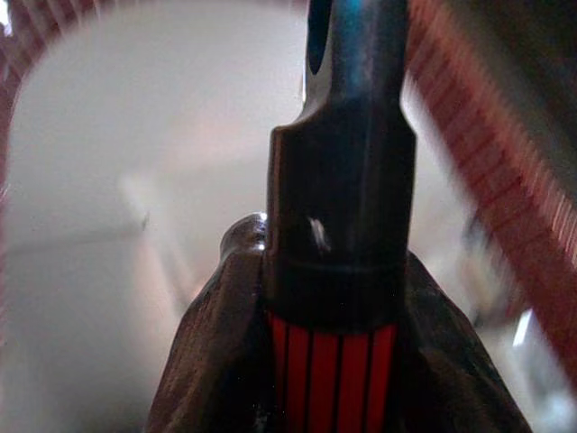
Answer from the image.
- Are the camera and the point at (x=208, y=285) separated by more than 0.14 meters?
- No
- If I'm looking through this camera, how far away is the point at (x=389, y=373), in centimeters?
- About 5.9 centimeters
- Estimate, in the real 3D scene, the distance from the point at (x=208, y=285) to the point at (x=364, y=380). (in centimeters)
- About 3.1 centimeters
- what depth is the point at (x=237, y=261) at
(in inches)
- About 2.7 inches
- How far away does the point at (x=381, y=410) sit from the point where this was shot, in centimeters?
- About 5.9 centimeters
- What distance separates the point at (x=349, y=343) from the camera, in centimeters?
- About 5.7 centimeters
